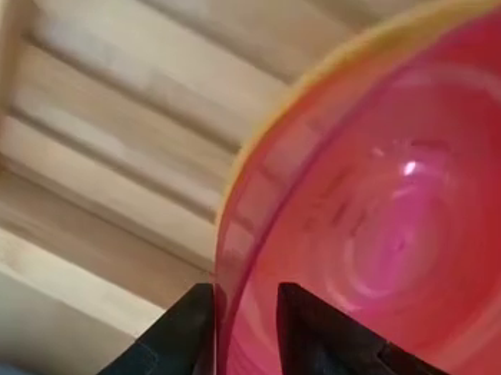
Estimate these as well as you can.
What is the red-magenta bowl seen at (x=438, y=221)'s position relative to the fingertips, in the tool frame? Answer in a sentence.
Go 5.6 cm right, 1.0 cm up and 3.1 cm forward.
